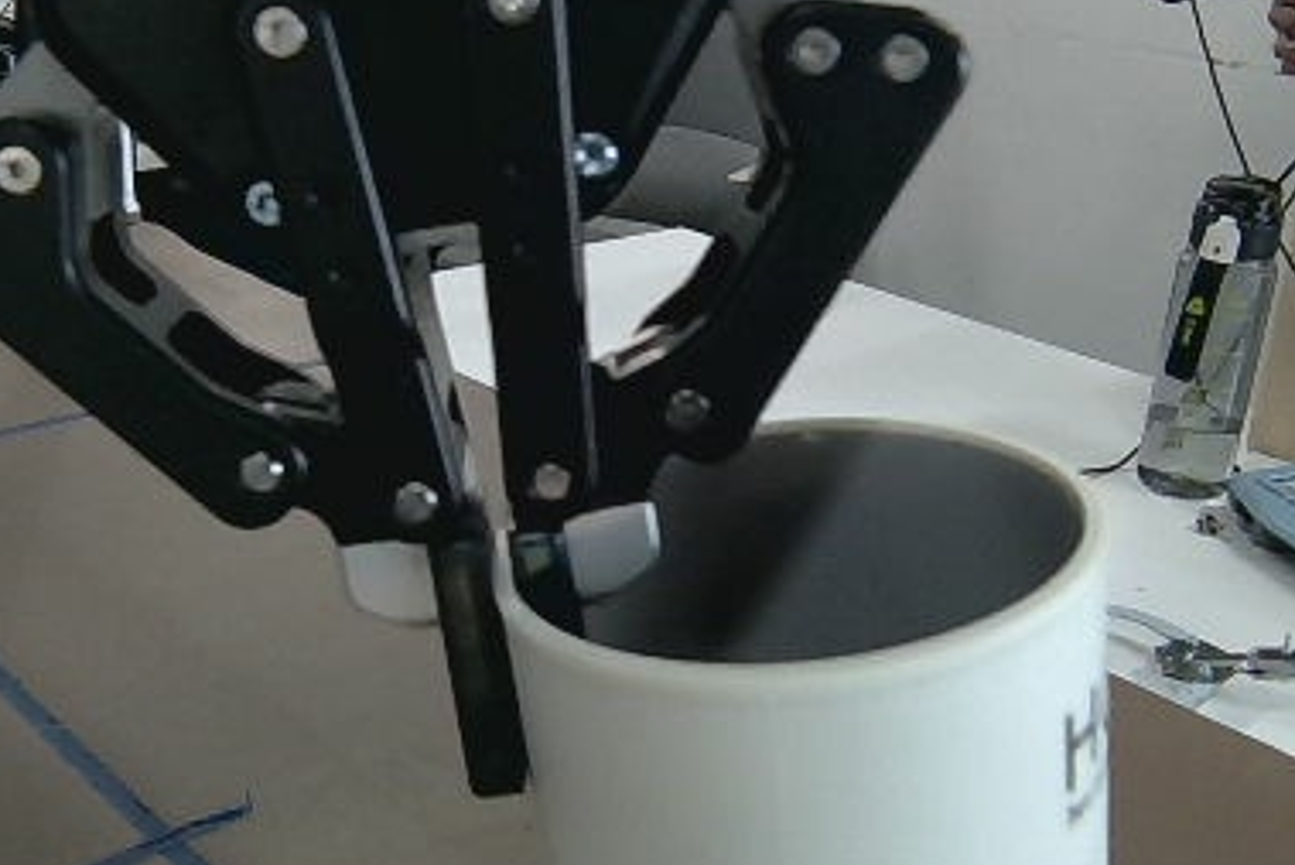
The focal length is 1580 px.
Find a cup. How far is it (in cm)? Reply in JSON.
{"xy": [821, 740], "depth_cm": 18.4}
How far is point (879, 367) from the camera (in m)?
1.44
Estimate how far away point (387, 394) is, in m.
0.21
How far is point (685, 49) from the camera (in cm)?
20.4
